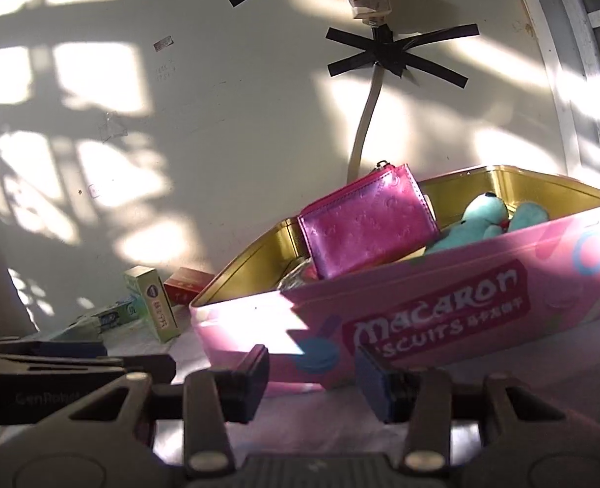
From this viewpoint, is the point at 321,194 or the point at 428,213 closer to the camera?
the point at 428,213

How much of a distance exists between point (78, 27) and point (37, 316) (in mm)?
598

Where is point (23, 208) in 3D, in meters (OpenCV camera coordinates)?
(-0.556, -0.081, 0.579)

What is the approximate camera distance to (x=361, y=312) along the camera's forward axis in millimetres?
198

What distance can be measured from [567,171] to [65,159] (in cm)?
85.6

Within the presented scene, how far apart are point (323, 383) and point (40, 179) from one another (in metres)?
0.649

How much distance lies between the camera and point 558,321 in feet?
0.584

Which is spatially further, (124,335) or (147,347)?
(124,335)

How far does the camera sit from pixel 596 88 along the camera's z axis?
1.209ft

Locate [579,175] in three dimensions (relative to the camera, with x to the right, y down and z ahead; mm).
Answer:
(438, -118, 448)

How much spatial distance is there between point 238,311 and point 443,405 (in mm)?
154

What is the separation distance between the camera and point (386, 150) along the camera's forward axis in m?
0.502

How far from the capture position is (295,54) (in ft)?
1.558

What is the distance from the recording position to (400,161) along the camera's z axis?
19.85 inches

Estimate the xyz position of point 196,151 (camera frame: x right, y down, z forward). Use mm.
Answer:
(-156, -141, 526)

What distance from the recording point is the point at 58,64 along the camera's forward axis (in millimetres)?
495

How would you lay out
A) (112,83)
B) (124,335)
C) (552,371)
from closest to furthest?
(552,371)
(124,335)
(112,83)

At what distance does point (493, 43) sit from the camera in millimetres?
437

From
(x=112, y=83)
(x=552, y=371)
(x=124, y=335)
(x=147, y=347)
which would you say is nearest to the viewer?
(x=552, y=371)

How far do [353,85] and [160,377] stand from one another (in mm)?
449

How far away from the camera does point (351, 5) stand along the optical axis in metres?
0.446

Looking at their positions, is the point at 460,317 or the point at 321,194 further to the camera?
the point at 321,194

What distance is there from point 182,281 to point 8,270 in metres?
0.513
